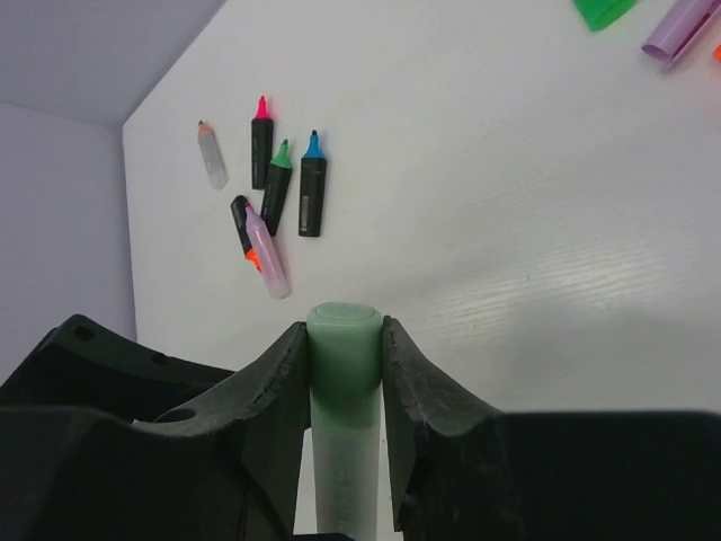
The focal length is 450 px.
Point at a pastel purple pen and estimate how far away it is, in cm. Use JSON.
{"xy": [259, 236], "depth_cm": 44.7}
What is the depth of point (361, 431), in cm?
14.6
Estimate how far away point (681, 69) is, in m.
0.229
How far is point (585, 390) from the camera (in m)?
0.257
